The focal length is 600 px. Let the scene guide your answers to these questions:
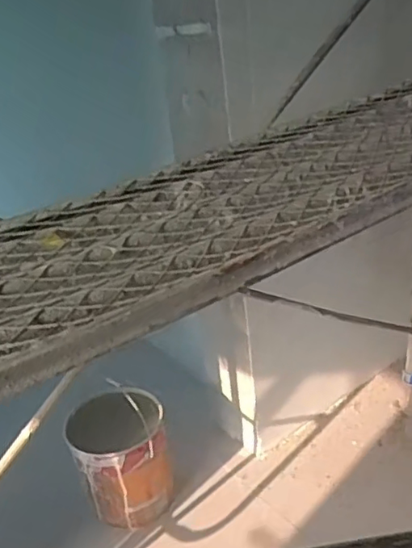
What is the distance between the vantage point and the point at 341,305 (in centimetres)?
204.8

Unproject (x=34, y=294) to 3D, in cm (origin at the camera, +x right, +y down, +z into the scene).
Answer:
(-21.7, 2.6, 75.3)

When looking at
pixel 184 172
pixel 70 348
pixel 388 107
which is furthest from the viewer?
pixel 388 107

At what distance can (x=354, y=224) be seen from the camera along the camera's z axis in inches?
34.86

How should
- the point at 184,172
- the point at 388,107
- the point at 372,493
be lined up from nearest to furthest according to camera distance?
the point at 184,172
the point at 388,107
the point at 372,493

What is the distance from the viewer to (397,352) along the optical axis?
2.439 metres

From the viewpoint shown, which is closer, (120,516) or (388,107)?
(388,107)

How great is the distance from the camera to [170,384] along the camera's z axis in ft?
7.447

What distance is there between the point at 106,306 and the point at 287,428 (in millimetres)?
1584

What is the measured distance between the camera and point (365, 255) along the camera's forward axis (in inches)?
76.23

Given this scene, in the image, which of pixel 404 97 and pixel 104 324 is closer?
pixel 104 324

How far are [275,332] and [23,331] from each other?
130.0cm

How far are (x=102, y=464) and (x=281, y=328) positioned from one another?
0.688m

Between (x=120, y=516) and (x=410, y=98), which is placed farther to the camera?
(x=120, y=516)

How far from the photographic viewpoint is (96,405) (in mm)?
1894

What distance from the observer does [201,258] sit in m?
0.793

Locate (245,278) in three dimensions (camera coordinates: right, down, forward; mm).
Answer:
(50, 6, 751)

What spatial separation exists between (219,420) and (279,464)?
350 mm

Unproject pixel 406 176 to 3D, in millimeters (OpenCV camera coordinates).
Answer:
(329, -159, 992)

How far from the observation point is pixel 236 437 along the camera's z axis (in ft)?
7.644

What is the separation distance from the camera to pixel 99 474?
67.66 inches

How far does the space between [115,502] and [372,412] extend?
104.3 cm

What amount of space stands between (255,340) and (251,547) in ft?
1.989
